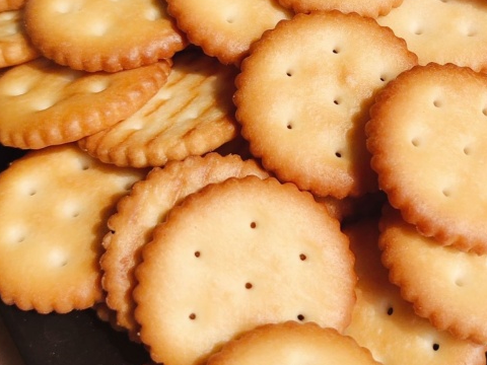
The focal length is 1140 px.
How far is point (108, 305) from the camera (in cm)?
24.2
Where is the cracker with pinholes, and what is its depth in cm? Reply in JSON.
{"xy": [238, 269], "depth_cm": 24.3}
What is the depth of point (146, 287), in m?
0.24
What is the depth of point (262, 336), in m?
0.23
